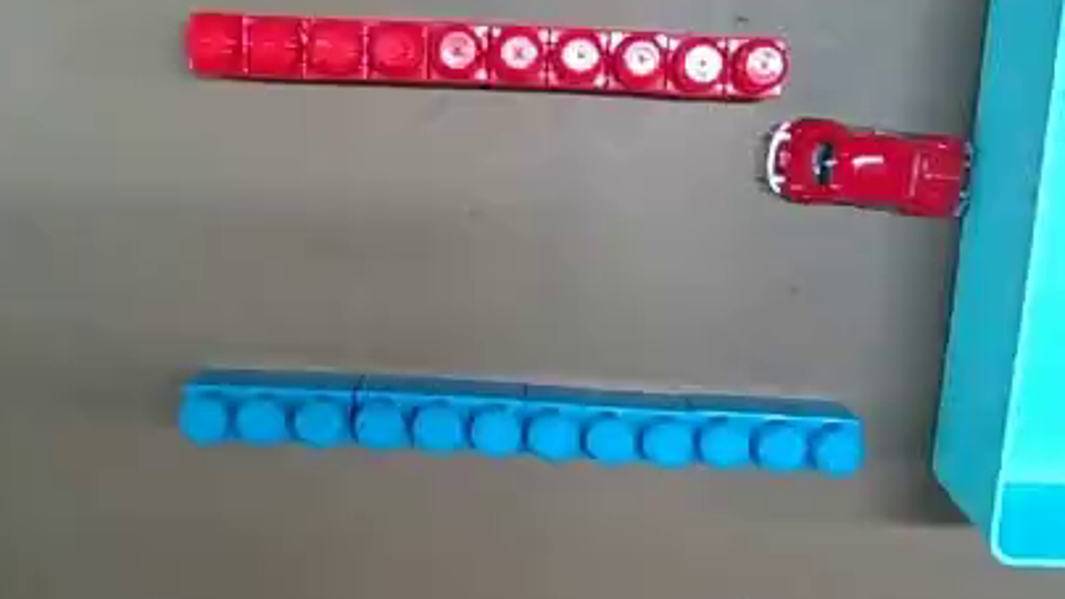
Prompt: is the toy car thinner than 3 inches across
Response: yep

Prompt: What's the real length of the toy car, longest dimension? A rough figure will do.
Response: 4 inches, roughly.

